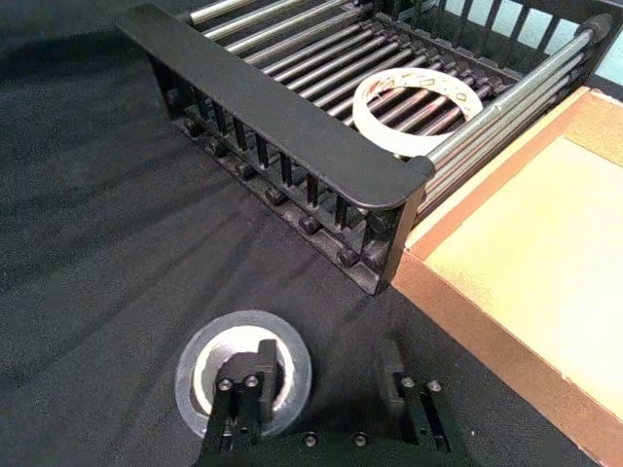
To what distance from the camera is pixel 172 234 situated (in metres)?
0.24

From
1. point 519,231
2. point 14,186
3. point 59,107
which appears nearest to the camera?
point 519,231

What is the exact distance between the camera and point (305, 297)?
21.5 centimetres

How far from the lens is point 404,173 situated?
14.9 centimetres

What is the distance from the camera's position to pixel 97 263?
229 millimetres

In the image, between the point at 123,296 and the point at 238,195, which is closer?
the point at 123,296

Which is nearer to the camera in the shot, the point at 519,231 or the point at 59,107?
the point at 519,231

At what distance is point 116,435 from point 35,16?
1.544ft

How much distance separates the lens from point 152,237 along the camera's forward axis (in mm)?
241

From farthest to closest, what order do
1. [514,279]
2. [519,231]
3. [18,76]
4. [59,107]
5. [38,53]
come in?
[38,53] > [18,76] > [59,107] > [519,231] > [514,279]

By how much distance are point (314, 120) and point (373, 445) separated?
12.9cm

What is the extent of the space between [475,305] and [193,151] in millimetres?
223

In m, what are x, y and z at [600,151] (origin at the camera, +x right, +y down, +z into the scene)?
(0.211, -0.065, 0.279)

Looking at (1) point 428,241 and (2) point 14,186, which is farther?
(2) point 14,186

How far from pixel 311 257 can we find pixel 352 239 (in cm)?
3.3

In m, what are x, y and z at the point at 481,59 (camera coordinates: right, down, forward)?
(0.142, -0.153, 0.323)

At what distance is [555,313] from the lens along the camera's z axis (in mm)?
207

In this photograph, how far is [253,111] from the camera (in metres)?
0.17

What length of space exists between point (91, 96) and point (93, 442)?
28.4cm

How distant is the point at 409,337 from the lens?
0.20 m

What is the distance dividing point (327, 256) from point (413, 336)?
6.6cm

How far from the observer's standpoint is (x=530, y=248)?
23.3 centimetres

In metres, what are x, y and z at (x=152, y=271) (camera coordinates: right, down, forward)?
(-0.095, 0.019, 0.225)
